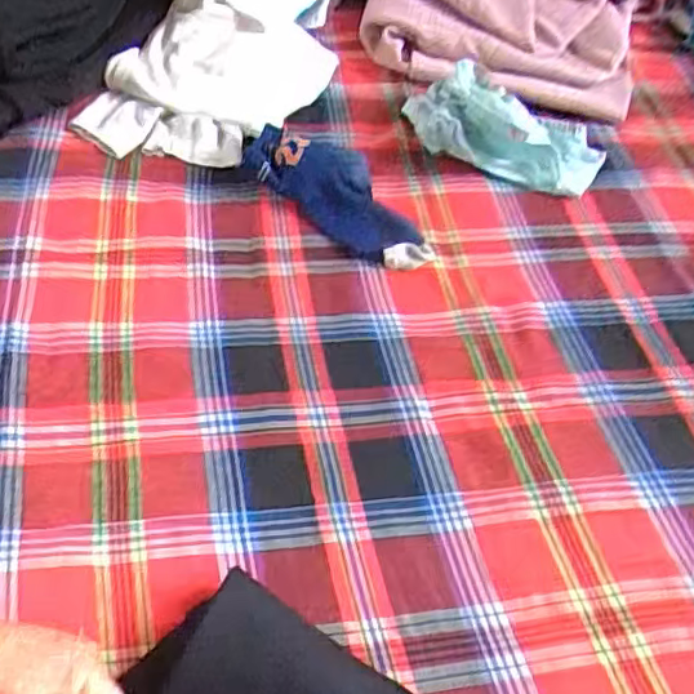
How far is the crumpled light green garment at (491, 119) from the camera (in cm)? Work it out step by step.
Opposite edges: (410, 95), (584, 193)
Actual span ≈ 19.9 cm
Span in the image = √((584 - 410)² + (193 - 95)²) = 200 px
Focal length ≈ 740 px
Distance = focal length · actual span / span in the image = 740 · 19.9 / 200 = 73.6 cm
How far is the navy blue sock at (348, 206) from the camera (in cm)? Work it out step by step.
Opposite edges: (265, 126), (426, 263)
Actual span ≈ 19.1 cm
Span in the image = √((426 - 265)² + (263 - 126)²) = 211 px
Distance = focal length · actual span / span in the image = 740 · 19.1 / 211 = 67.0 cm
